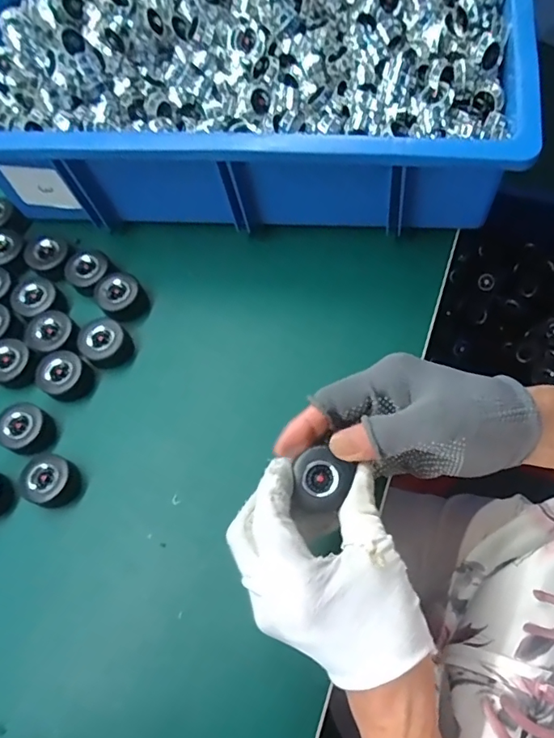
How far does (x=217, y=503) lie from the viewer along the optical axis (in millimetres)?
376

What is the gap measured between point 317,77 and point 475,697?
491mm

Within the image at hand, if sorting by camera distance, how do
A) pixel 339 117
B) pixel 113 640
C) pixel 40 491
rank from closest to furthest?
pixel 113 640 → pixel 40 491 → pixel 339 117

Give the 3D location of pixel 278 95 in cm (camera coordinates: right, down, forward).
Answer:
(0.6, -20.9, 45.6)

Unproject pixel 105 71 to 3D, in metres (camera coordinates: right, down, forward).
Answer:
(-0.133, -0.231, 0.488)

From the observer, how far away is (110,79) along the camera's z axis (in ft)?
1.61

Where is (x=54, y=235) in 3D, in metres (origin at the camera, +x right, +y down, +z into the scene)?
(-0.190, -0.108, 0.505)

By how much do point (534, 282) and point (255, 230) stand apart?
0.40m

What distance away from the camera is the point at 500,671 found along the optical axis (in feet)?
0.95

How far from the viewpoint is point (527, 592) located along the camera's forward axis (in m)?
0.32

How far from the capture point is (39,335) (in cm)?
44.1

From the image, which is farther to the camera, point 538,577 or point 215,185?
point 215,185

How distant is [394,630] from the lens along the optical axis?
233 mm

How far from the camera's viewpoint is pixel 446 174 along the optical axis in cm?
38.0

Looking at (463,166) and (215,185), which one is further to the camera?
(215,185)

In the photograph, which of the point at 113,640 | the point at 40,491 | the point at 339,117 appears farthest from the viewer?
the point at 339,117

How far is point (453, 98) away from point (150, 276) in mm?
277

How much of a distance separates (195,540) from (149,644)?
0.08 m

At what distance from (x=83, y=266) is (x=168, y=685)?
0.34 m

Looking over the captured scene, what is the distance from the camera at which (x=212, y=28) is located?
499 millimetres

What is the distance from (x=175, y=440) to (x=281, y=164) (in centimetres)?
21.8

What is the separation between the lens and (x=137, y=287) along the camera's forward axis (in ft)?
1.53
